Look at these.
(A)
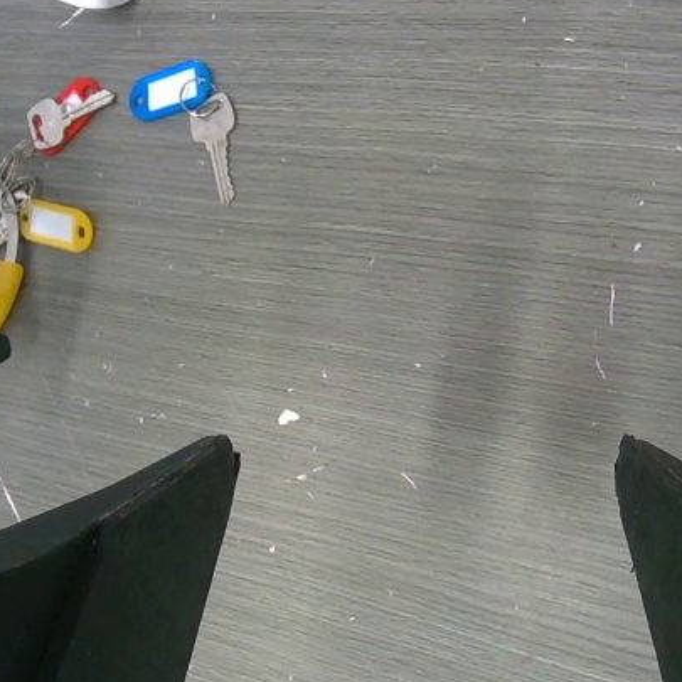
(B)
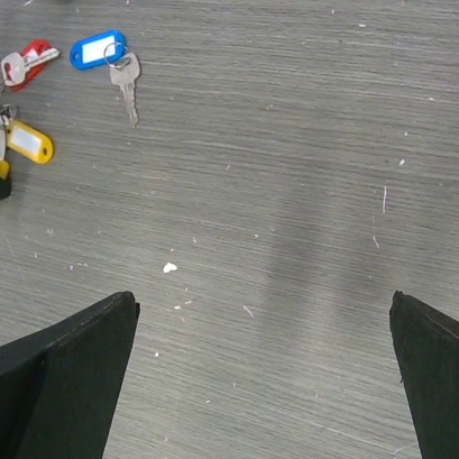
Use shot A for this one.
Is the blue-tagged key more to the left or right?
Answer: Left.
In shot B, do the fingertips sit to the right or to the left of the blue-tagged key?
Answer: Right.
